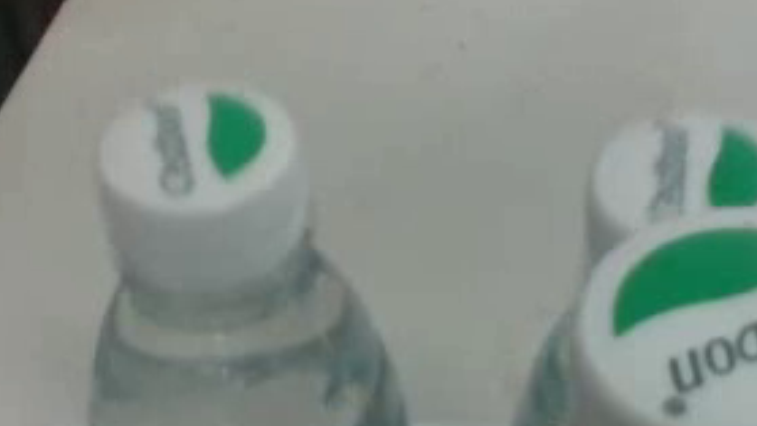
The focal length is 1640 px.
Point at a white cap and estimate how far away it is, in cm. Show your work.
Pixel: (204, 188)
Endpoints: (101, 188), (307, 188)
Apparent size = 307 − 101 = 206 px
Real size ≈ 3.1 cm
Depth = focal length × real size ÷ apparent size = 1640 × 3.1 ÷ 206 = 24.7 cm
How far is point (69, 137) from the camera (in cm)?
55.3
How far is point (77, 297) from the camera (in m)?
0.502
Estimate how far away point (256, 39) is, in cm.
58.1
